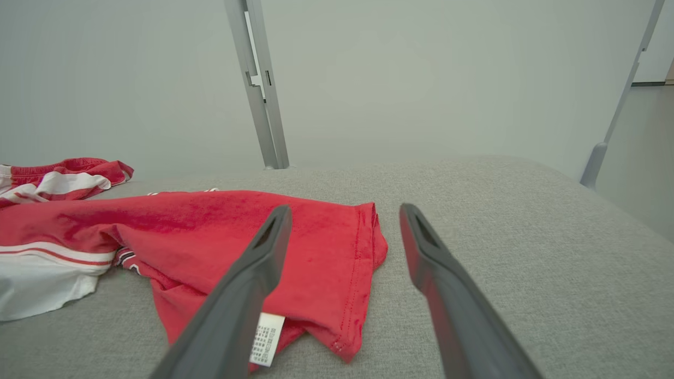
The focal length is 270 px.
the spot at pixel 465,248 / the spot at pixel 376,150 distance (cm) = 55
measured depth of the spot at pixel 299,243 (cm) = 27
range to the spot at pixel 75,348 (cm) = 20
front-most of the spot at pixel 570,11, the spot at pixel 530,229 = spot at pixel 530,229
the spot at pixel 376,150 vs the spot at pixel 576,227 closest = spot at pixel 576,227
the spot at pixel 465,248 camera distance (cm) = 27
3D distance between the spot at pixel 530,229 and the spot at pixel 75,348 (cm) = 44
